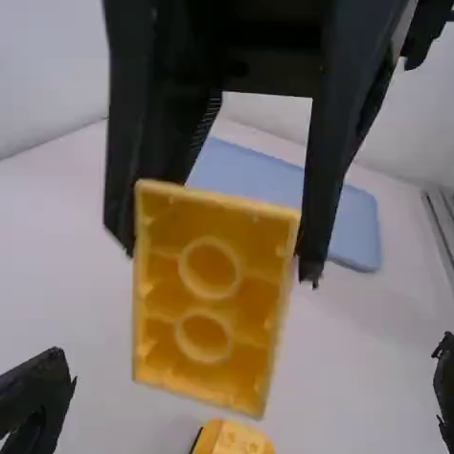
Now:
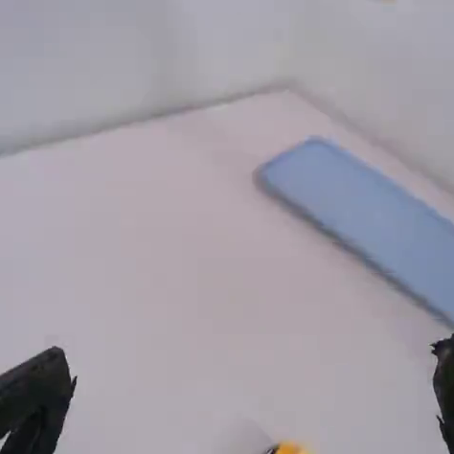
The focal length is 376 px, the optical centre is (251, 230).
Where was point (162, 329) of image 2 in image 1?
hidden
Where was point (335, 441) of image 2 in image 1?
[266, 404]
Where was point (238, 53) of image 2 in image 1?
[91, 72]
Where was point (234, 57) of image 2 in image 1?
[89, 78]
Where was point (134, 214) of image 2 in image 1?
[9, 253]
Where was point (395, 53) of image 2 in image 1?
hidden
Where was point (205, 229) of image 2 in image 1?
[93, 248]
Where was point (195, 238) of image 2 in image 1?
[84, 259]
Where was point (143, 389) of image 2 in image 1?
hidden
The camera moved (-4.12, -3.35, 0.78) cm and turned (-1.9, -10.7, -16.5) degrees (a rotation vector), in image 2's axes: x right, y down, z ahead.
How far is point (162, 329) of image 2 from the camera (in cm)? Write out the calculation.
In image 1: hidden, so can't triangulate
Depth ≈ 32.9 cm
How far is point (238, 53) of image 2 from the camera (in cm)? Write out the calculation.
In image 1: (91, 72)
Lens distortion: small
With the camera's turn undone = (91, 72) rotated by (1.9, 10.7, 16.5) degrees = (216, 37)
Shift in x = 216 - 238 = -22 px
Pixels from centre = 216 - 251 = -35 px
Depth = (focal length × move right - pixels from centre × move ahead) / shift = (376 × (-4.12) - (-35) × 0.78) / (-22) = (-1549.12 - (-27.3)) / (-22) = -1521.82 / (-22) = 69.2 cm
